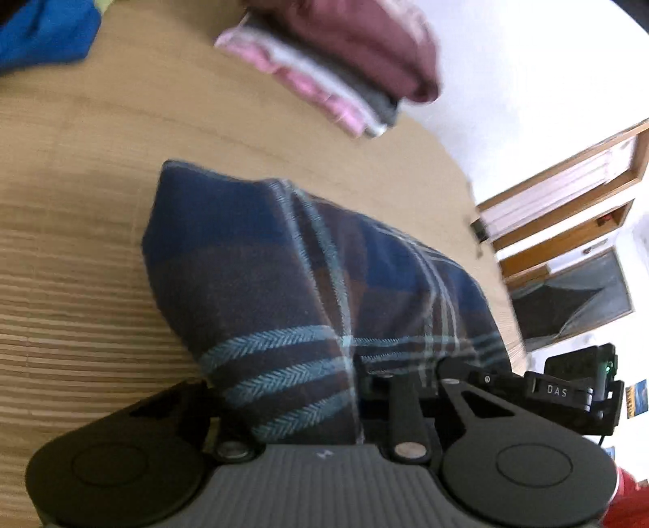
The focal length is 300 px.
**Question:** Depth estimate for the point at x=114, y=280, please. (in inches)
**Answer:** I'd estimate 6.6 inches.

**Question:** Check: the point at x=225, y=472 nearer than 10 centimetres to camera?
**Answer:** Yes

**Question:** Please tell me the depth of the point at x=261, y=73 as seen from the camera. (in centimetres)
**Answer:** It's roughly 38.3 centimetres from the lens.

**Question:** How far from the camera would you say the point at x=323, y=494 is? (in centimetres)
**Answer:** Its depth is about 4.7 centimetres.

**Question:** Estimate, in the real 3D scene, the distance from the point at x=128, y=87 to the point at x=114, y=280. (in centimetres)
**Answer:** Somewhere around 20.6 centimetres.

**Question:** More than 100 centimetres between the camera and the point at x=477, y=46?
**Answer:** No

